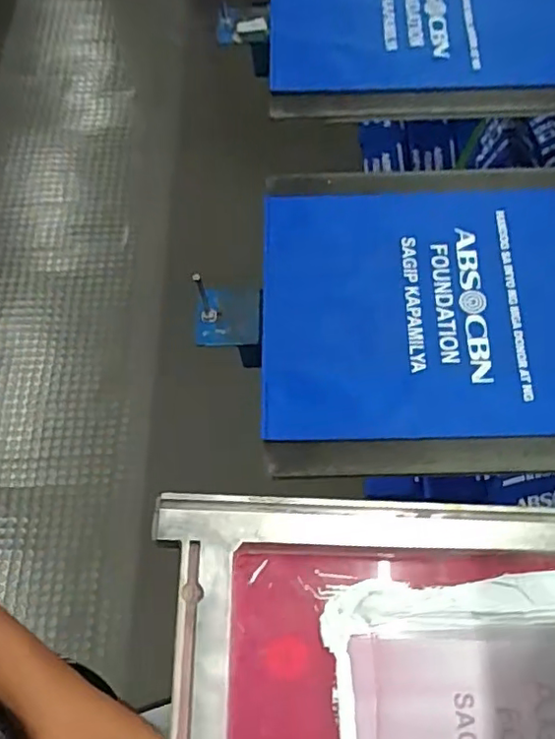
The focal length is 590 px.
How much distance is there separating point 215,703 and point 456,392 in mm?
398

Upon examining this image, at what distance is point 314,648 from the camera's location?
413 millimetres

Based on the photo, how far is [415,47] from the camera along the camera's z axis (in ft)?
3.07

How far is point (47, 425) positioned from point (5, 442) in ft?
0.37

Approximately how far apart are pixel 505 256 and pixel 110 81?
1.90 m

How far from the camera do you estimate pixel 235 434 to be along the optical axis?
5.236 feet

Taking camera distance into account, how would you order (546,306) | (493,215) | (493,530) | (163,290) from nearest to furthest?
1. (493,530)
2. (546,306)
3. (493,215)
4. (163,290)

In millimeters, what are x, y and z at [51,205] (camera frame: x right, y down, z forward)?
(-683, -469, 2012)

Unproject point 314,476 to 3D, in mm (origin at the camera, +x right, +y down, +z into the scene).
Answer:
(38, 111, 584)

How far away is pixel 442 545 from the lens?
1.467 ft

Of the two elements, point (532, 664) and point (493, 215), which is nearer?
point (532, 664)

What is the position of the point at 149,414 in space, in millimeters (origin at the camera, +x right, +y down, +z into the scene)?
(-340, 135, 1608)

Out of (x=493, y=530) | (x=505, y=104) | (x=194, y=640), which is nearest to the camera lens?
(x=194, y=640)

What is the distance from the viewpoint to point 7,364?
67.30 inches

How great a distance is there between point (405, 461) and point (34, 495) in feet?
3.95

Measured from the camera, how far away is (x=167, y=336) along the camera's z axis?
178.2 centimetres

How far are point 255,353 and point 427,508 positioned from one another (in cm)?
29.7

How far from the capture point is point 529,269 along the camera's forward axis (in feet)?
2.27

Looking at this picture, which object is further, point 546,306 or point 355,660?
point 546,306

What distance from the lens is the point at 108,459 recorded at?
5.038ft

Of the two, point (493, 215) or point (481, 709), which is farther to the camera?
point (493, 215)

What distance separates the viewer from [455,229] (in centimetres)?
73.8

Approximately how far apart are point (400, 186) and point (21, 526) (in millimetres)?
1183
